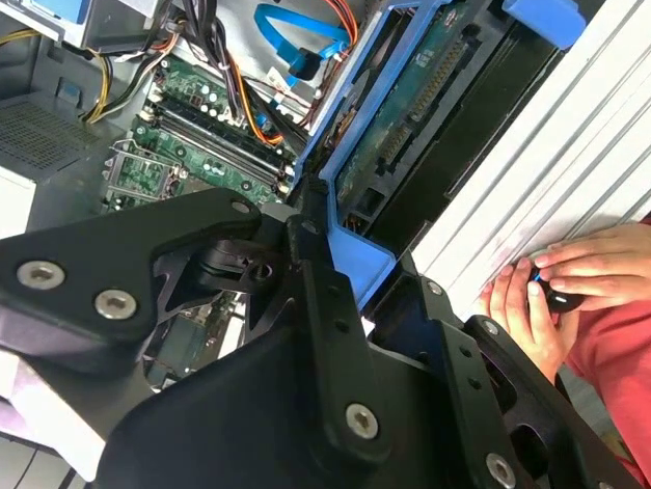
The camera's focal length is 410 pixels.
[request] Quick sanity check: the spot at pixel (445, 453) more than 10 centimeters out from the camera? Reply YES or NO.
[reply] NO.
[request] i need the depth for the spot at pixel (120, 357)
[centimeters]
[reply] 6.3 centimeters.
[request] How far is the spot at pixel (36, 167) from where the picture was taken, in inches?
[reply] 12.0 inches.
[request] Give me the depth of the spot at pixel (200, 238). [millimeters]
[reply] 91 millimeters.
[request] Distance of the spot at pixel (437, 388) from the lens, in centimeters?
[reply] 8.5 centimeters.
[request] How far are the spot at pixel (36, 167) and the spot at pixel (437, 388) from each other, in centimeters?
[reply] 33.7 centimeters.
